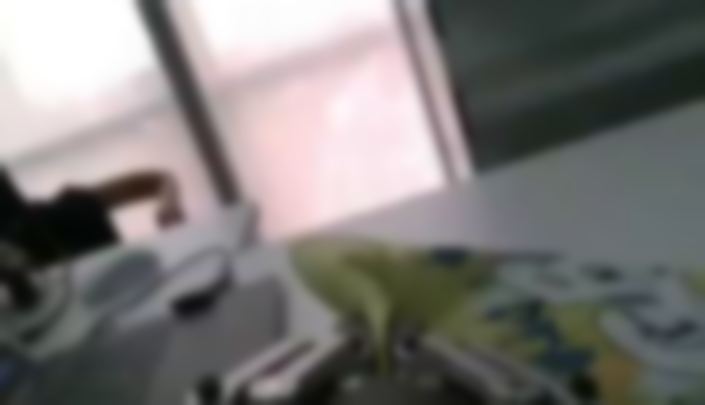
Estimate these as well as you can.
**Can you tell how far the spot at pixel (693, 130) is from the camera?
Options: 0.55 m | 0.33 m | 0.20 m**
0.55 m

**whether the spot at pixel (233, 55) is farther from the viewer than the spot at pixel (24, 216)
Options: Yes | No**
Yes

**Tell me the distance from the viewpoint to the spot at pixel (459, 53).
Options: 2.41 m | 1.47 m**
1.47 m

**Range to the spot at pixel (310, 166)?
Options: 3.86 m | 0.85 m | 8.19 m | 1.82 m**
1.82 m

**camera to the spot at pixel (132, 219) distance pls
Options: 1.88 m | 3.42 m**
1.88 m

